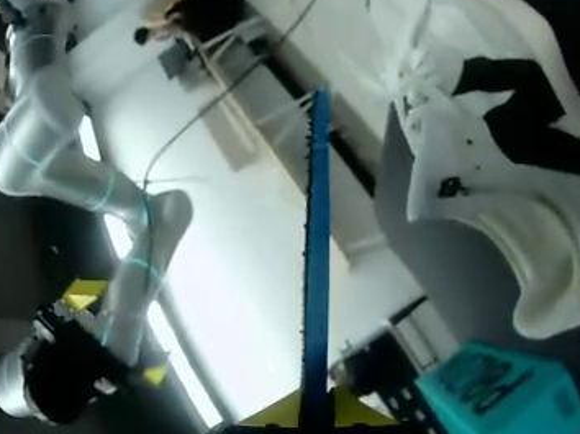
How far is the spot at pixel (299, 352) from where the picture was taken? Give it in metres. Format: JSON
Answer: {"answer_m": 2.99}
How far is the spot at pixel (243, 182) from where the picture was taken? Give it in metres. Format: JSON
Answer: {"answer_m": 3.56}
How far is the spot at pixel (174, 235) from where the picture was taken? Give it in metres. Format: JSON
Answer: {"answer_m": 0.73}
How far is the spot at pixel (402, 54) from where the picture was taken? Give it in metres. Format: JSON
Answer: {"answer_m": 0.20}
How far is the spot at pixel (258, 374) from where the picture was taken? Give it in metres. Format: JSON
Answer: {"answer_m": 3.00}
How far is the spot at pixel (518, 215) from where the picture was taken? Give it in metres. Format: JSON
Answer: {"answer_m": 0.19}
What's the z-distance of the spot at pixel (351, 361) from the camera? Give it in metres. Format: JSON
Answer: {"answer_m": 2.54}
